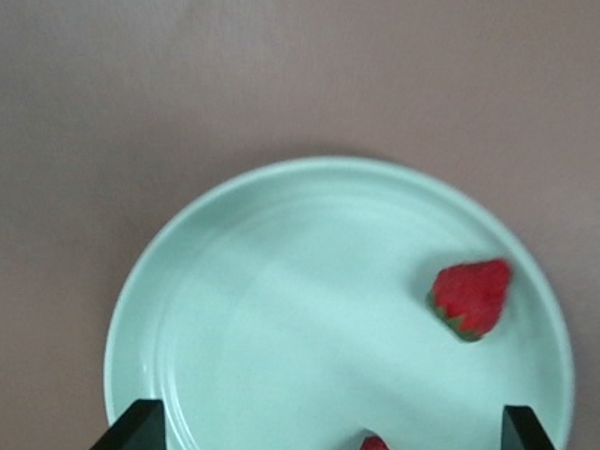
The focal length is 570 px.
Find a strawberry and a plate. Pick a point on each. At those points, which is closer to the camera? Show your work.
Strawberry: pixel (469, 291), depth ~ 23.4 cm
Plate: pixel (271, 316), depth ~ 26.0 cm
Compare the depths: 23.4 < 26.0
Closer to the camera: strawberry
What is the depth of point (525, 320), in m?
0.246
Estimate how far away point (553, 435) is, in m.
0.242
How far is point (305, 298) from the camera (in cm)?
25.9
